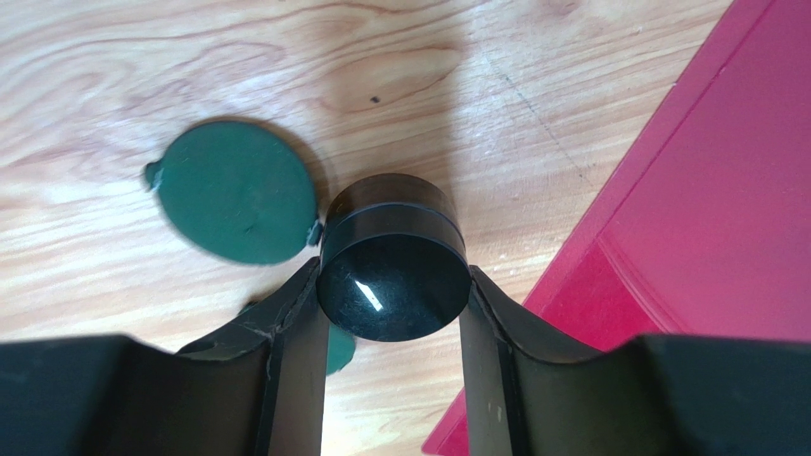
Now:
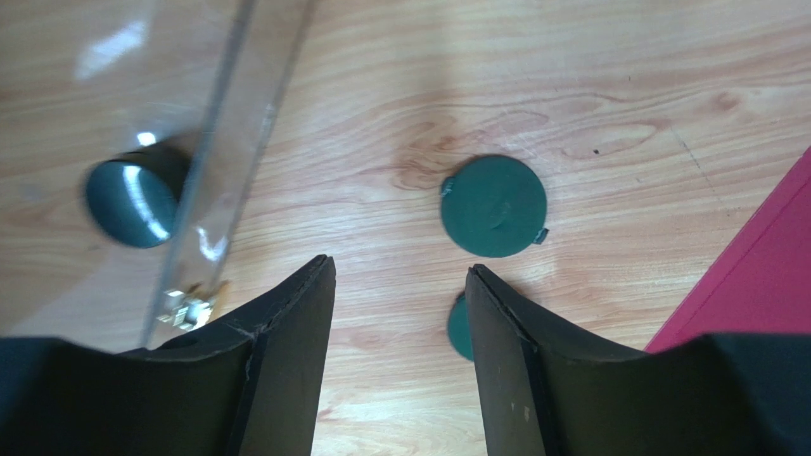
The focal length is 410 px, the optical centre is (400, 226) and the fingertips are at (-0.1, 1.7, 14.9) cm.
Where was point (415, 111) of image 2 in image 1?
[58, 56]
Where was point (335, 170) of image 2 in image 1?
out of view
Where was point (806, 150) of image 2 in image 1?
[680, 75]
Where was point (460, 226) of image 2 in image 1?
[199, 228]
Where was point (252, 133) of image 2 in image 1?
out of view
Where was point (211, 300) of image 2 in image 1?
out of view
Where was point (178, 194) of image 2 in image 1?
out of view
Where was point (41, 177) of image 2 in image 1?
out of view
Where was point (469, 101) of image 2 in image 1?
[143, 31]
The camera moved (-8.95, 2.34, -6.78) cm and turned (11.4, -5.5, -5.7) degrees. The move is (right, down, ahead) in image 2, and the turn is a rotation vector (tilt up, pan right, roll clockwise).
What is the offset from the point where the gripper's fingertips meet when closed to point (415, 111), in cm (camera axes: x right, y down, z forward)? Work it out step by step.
In image 1: (58, 56)
Lens distortion: small
With the camera's turn undone = (58, 56) rotated by (-11.4, 5.5, 5.7) degrees = (150, 127)
Disparity in x = 150 - 415 = -265 px
Pixels from centre = 150 - 400 = -250 px
Depth = (focal length · move right - pixels from centre · move ahead) / disparity = (410 · (-8.95) - (-250) · (-6.78)) / (-265) = (-3669.5 - 1695) / (-265) = -5364.5 / (-265) = 20.2 cm
Right of the camera = (x - centre x) · depth / focal length = (415 - 400) · 20.2 / 410 = 0.7 cm
Down from the camera = (y - centre y) · depth / focal length = (111 - 226) · 20.2 / 410 = -5.7 cm
From the fingertips = (right, down, depth) - fingertips = (0.7, -5.7, 20.2) - (-0.1, 1.7, 14.9) = (0.8, -7.4, 5.3) cm
If I closed now, would that point be between the fingertips? no
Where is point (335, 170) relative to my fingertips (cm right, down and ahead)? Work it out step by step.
In image 1: out of view, so can't triangulate
Depth ≈ 21.4 cm
Right of the camera = (x - centre x) · depth / focal length = (335 - 400) · 21.4 / 410 = -3.4 cm
Down from the camera = (y - centre y) · depth / focal length = (170 - 226) · 21.4 / 410 = -2.9 cm
From the fingertips = (right, down, depth) - fingertips = (-3.4, -2.9, 21.4) - (-0.1, 1.7, 14.9) = (-3.3, -4.6, 6.5) cm
If I closed now, would that point be between the fingertips? no
